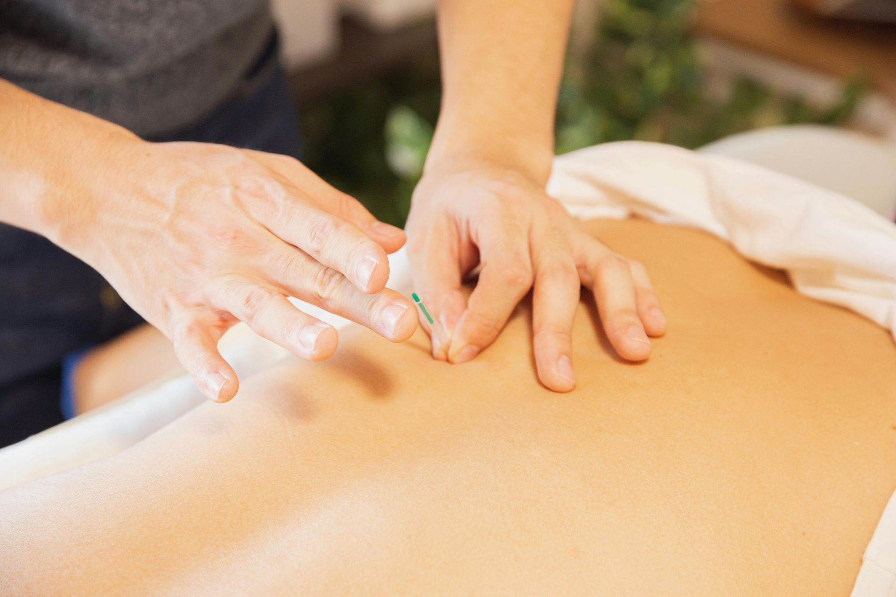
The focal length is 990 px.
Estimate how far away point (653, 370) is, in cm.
44.1
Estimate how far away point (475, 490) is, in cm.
39.2
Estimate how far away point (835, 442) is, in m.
0.422
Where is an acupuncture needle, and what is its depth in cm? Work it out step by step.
Position in the image: (431, 322)
Endpoints: (412, 293), (447, 349)
Span in pixels = sqrt((447 - 412)^2 + (349 - 293)^2) = 66 px
Physical span: about 3.0 cm
Distance from the camera = focal length * physical span / span in pixels = 990 * 3.0 / 66 = 45.0 cm
